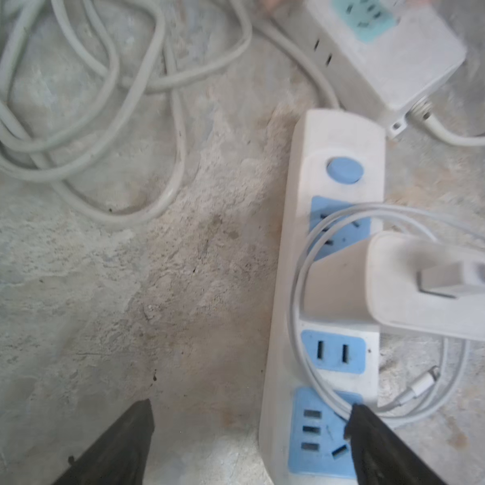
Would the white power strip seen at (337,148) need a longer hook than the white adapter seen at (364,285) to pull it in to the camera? Yes
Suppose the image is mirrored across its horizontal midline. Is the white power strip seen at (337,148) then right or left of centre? Right
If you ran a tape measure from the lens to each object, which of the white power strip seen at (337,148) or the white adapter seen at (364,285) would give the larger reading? The white power strip
